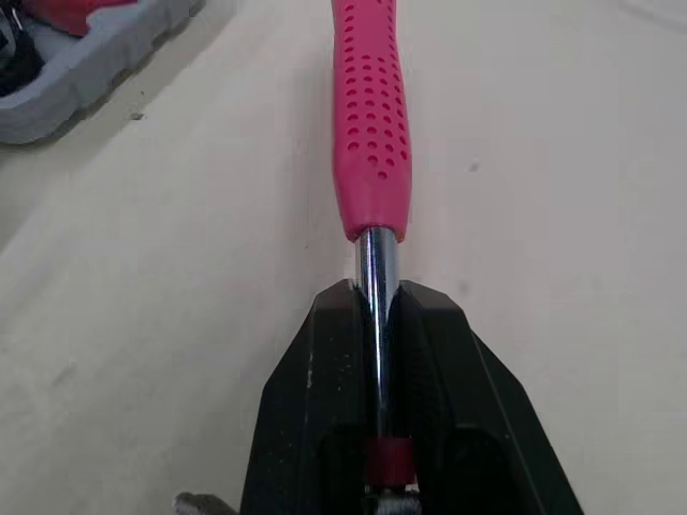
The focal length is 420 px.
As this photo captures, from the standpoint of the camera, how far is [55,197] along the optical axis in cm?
12.9

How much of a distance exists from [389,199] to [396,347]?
0.121ft

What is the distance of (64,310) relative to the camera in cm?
11.5

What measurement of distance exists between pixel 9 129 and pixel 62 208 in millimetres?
28

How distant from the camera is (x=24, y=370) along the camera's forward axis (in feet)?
0.353

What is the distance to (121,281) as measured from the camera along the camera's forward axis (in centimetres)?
12.2

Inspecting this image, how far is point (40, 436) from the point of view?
0.335 ft

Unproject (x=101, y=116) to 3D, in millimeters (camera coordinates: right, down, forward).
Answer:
(-86, -51, 145)

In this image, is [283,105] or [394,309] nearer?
[394,309]

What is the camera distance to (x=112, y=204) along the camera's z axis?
13.2cm

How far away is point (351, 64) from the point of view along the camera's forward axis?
11.7cm

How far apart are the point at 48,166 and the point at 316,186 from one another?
8.6cm

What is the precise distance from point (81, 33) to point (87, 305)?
3.97 inches

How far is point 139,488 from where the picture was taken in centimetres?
10.0

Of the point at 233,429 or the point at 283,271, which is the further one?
the point at 283,271

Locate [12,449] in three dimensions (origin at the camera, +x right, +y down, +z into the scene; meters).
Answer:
(-0.081, 0.045, 0.100)

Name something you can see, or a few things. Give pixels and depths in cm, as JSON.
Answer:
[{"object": "handle", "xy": [369, 117], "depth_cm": 11.1}]
